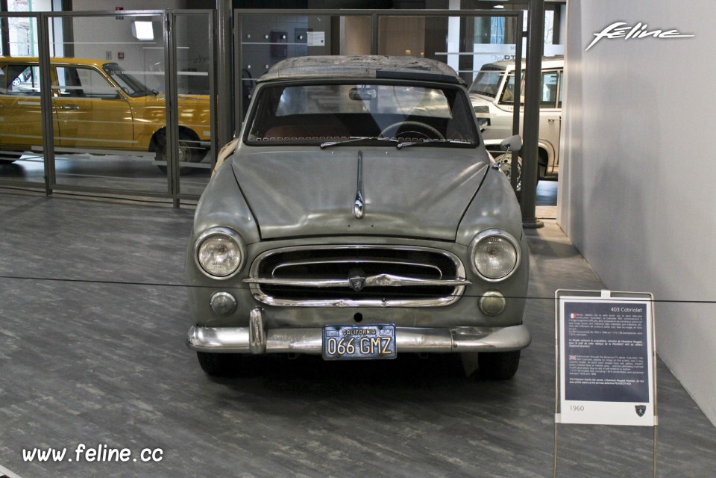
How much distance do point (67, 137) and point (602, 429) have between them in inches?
395

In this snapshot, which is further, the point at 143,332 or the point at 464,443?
the point at 143,332

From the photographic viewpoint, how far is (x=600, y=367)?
3.28 m

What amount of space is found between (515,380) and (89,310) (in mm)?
3137

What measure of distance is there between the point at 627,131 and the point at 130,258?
14.7 ft

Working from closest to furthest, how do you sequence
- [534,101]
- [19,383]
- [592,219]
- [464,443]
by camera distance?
[464,443] → [19,383] → [592,219] → [534,101]

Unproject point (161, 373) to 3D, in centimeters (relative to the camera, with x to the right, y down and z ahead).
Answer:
(-112, 76, 487)

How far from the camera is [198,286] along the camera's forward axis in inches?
166

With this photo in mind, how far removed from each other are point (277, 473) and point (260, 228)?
1205 millimetres

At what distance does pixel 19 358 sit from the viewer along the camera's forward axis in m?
5.10

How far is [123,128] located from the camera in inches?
476

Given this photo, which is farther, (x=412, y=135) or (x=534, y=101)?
(x=534, y=101)

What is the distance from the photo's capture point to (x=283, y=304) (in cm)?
415

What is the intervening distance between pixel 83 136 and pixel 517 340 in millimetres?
9522

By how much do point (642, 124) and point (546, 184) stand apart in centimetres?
874

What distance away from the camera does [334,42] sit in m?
11.5

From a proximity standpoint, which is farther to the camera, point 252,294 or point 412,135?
point 412,135

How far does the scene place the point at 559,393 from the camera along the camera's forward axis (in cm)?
328

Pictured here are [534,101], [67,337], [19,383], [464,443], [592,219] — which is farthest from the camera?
[534,101]

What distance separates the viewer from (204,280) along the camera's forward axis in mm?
4207

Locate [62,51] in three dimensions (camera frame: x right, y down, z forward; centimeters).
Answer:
(-412, -260, 1197)

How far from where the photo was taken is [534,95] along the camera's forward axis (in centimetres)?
982

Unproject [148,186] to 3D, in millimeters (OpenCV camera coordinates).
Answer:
(-3034, -760, 12406)
